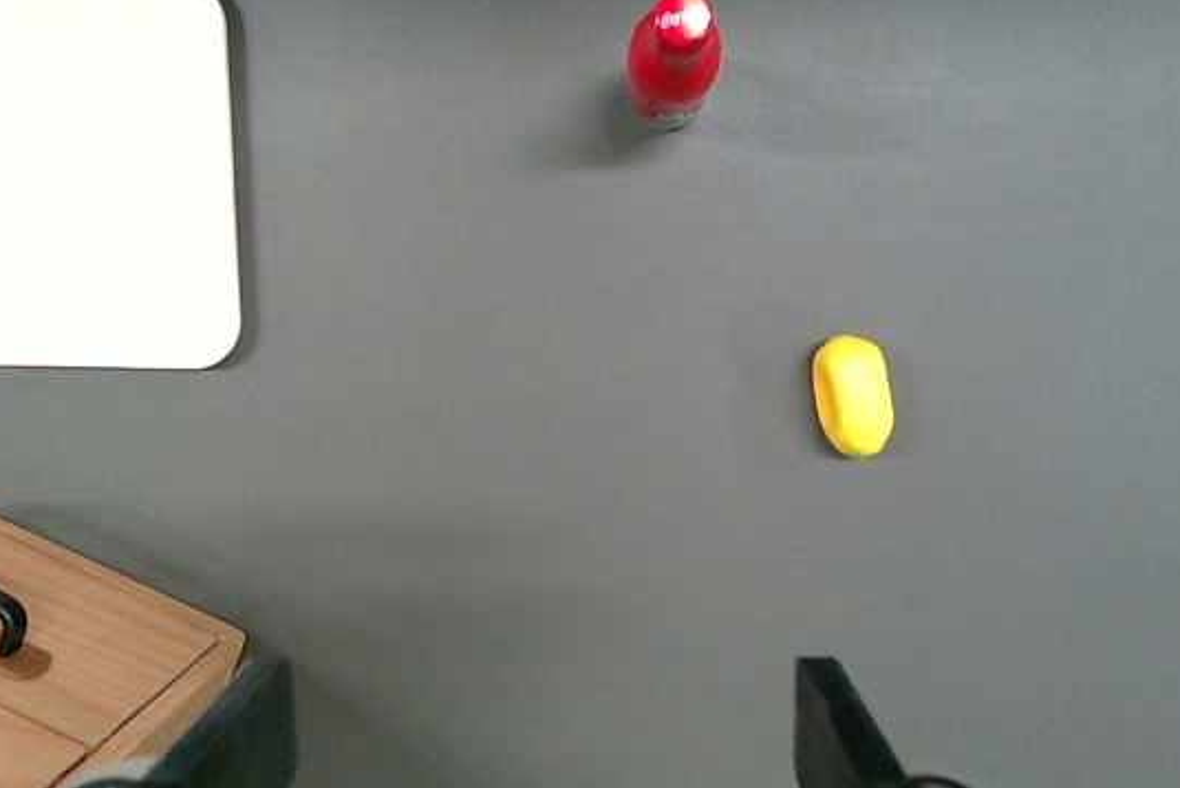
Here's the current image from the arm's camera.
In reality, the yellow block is 0.044 metres wide.
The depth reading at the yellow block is 0.546 metres.
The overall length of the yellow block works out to 0.079 metres.
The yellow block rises 0.044 metres from the table.
